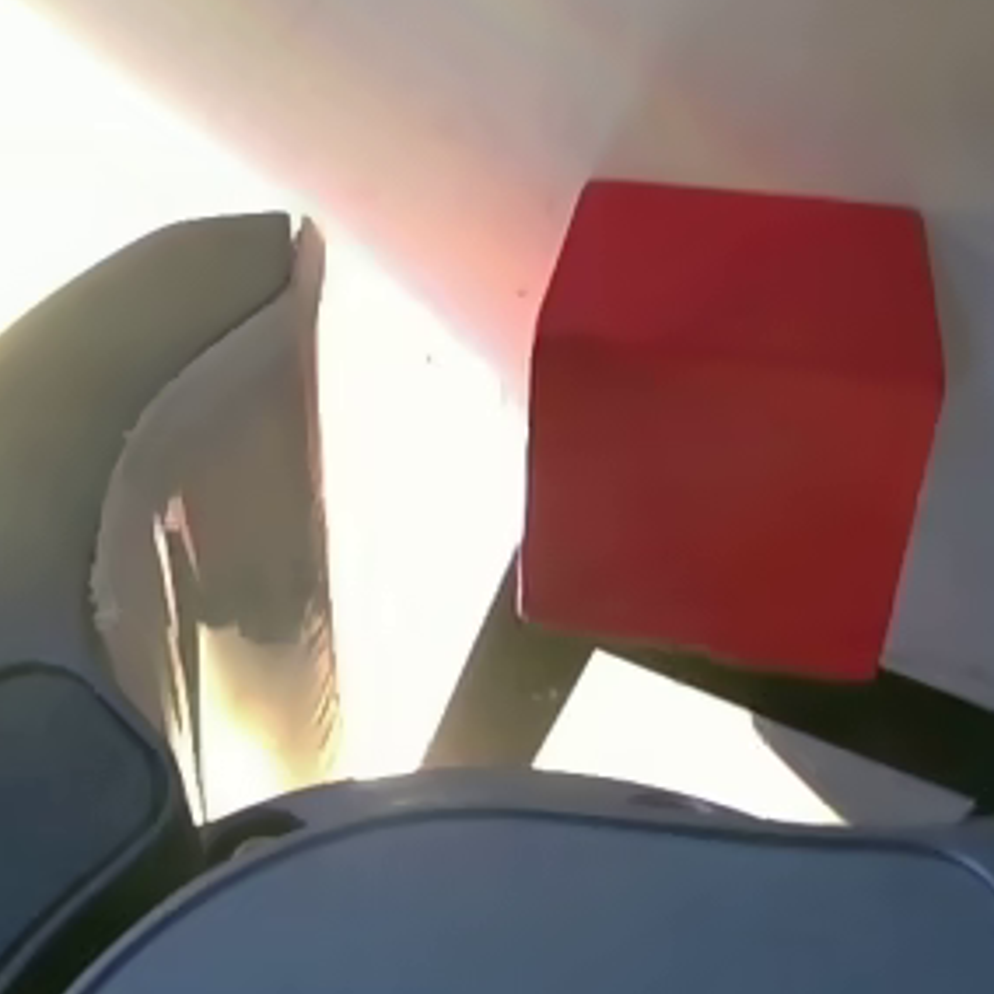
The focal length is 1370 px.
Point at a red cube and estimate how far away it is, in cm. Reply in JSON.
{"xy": [733, 376], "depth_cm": 13.6}
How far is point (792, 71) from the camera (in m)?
0.16
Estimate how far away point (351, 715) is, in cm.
23.9
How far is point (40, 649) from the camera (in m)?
0.08
